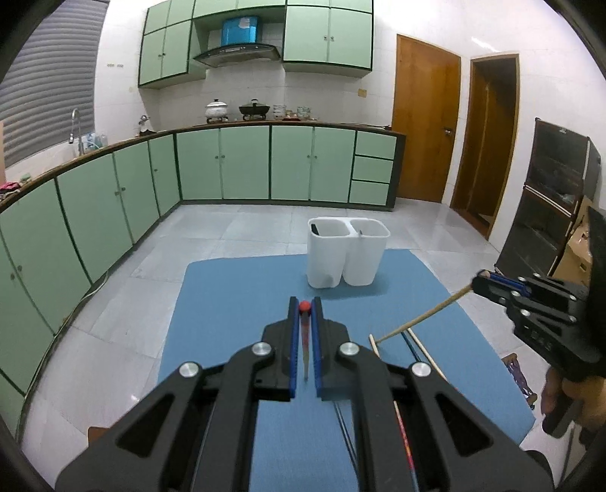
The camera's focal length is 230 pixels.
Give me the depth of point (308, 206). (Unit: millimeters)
2191 millimeters
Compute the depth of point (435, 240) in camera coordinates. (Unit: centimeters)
177.3 centimeters
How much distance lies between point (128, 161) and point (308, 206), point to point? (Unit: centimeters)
162.3 centimeters
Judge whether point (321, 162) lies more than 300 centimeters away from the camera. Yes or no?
No
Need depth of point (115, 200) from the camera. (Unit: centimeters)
114.8 centimeters
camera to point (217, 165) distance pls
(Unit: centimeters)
198.7 centimeters
